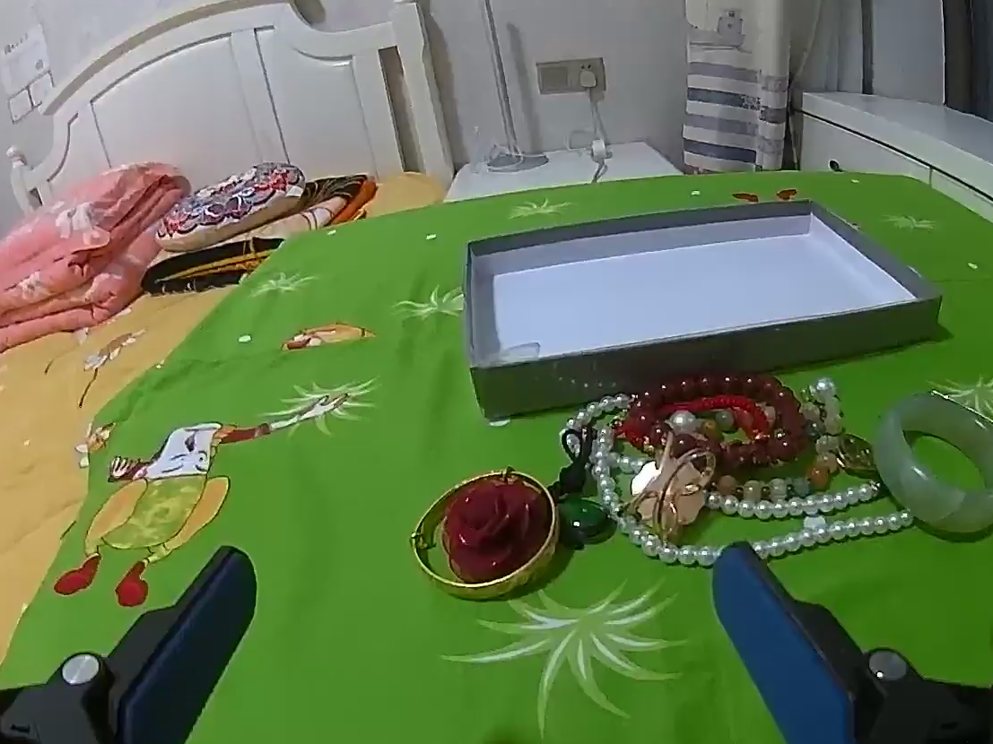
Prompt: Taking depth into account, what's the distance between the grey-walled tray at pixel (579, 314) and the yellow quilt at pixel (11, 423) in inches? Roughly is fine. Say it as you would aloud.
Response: forty-three inches

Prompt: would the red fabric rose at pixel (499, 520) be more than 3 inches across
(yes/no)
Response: no

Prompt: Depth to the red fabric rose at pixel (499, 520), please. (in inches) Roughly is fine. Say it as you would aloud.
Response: eight inches

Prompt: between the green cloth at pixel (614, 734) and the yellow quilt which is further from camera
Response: the yellow quilt

